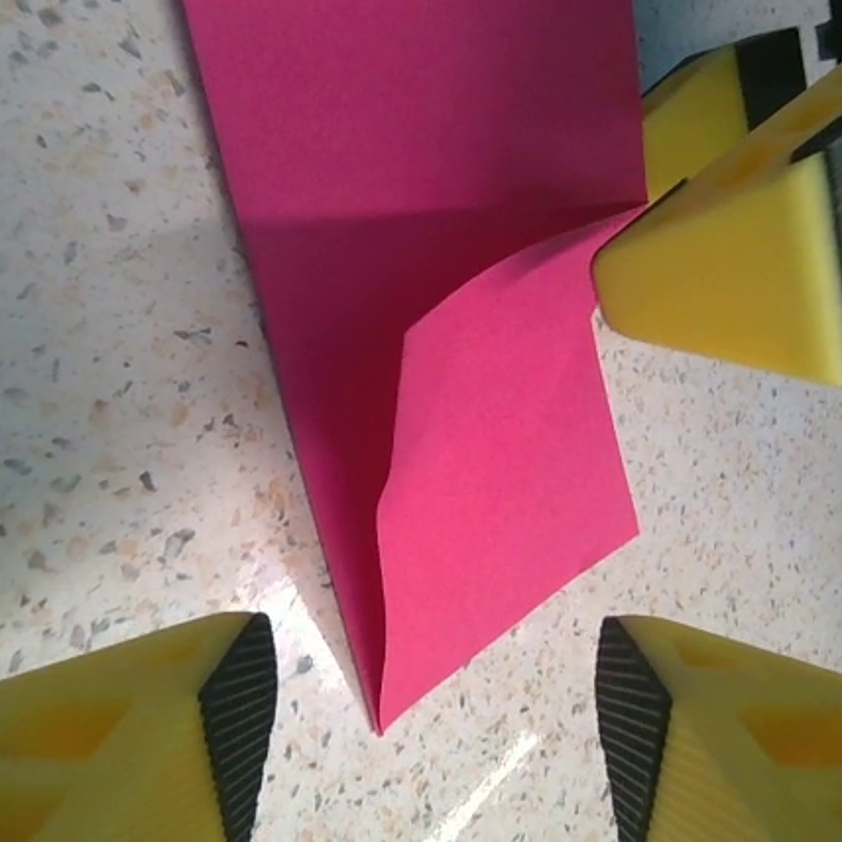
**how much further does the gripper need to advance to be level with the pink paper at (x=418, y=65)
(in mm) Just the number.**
107

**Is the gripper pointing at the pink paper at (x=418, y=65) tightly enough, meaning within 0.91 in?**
No

